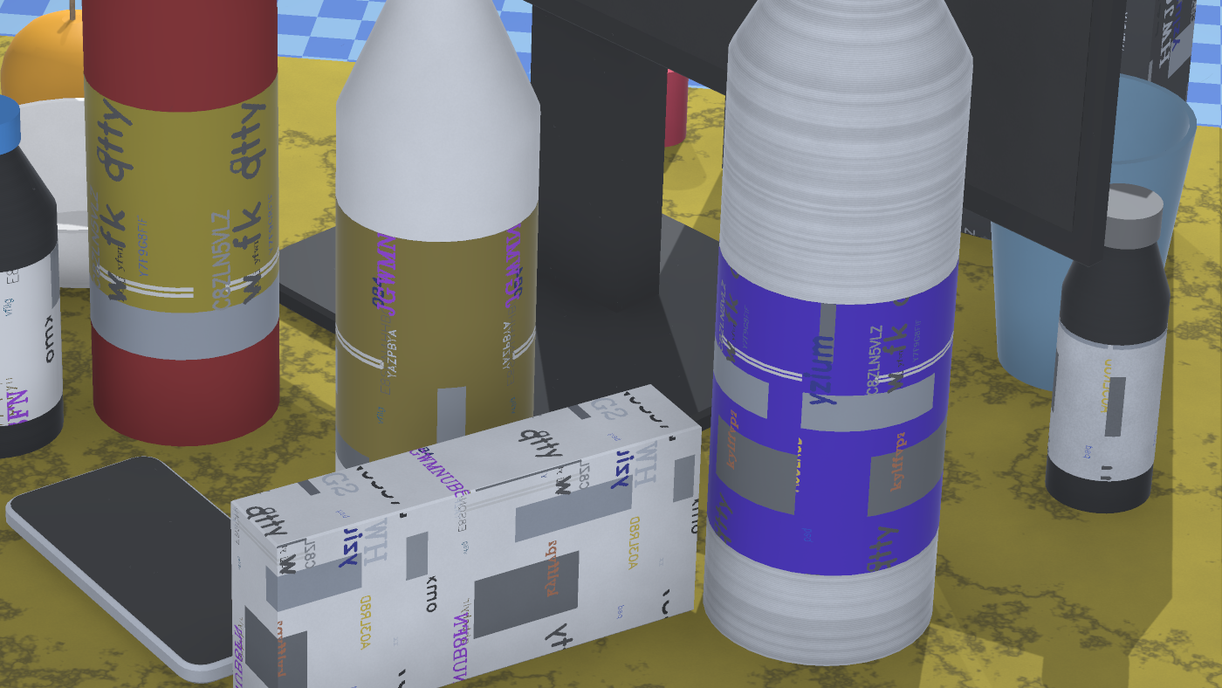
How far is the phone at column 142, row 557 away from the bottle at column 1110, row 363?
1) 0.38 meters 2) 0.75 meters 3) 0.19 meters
1
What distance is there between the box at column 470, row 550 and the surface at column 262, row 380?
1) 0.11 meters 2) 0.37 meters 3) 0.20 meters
3
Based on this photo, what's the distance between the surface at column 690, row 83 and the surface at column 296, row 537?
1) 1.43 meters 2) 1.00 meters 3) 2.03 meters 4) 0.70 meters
3
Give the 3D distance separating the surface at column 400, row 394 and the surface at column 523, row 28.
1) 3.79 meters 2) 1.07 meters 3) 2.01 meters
3
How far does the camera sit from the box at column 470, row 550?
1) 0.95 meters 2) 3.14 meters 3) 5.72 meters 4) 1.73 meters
4
